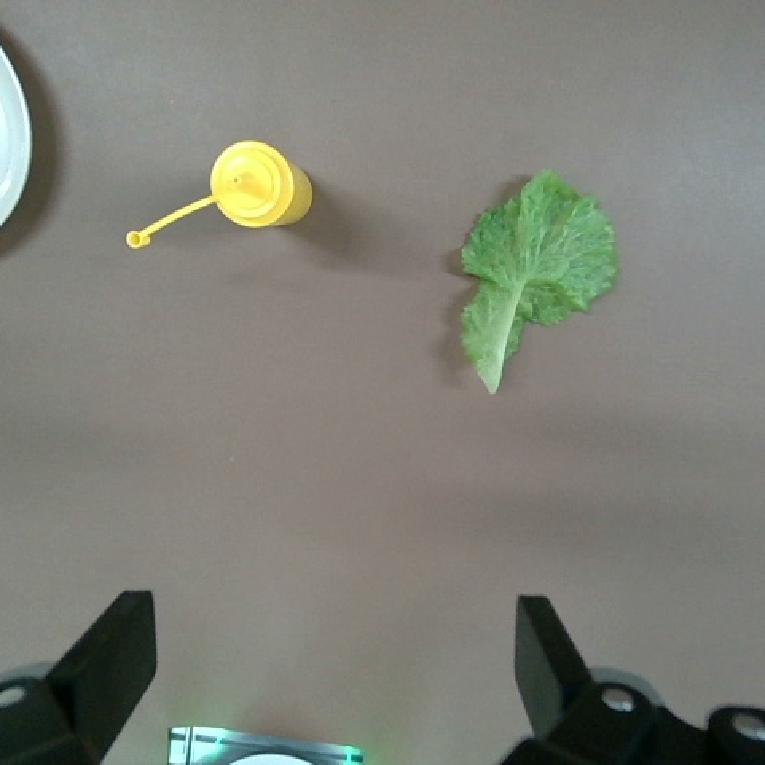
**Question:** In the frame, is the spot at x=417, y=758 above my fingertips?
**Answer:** no

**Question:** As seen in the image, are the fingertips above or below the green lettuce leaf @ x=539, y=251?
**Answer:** below

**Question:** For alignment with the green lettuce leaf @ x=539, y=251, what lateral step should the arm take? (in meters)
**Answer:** 0.138 right

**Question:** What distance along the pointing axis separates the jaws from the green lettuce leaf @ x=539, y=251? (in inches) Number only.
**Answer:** 13.2

